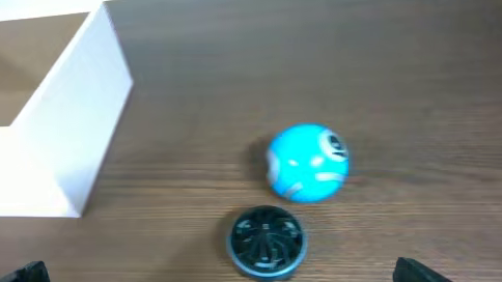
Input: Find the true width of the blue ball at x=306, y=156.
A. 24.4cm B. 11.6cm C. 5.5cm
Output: C. 5.5cm
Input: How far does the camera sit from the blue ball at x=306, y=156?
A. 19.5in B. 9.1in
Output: B. 9.1in
